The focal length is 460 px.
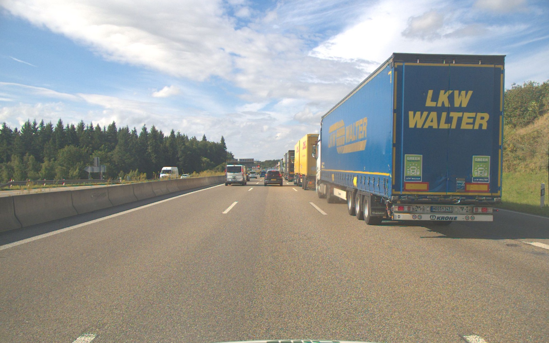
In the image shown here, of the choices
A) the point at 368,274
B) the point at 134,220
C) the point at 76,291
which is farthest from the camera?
the point at 134,220

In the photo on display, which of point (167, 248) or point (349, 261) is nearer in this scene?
point (349, 261)

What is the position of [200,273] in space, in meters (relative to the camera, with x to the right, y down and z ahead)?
(-1.18, 1.51, 6.98)

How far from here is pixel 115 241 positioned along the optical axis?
10.1m

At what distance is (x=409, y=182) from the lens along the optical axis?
10.4m

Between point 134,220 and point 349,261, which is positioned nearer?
point 349,261

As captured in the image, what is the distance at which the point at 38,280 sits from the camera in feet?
21.0

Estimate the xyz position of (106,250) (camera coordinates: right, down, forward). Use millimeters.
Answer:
(-3330, 1501, 8928)

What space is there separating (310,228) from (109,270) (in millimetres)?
6171

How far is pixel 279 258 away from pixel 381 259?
70.2 inches

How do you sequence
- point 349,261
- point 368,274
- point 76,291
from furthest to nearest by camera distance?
point 349,261
point 368,274
point 76,291

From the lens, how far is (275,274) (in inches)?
269

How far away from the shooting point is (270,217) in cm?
1466

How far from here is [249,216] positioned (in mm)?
15497

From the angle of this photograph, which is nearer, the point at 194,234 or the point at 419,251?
the point at 419,251

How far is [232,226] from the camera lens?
41.9ft

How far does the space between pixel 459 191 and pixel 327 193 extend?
12.1 metres

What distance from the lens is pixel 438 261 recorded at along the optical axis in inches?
311

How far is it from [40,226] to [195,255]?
22.2ft

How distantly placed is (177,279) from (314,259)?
8.22 ft

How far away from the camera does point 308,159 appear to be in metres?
33.4

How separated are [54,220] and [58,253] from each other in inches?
223

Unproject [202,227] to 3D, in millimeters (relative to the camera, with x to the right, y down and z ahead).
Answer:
(-2022, 1502, 12264)
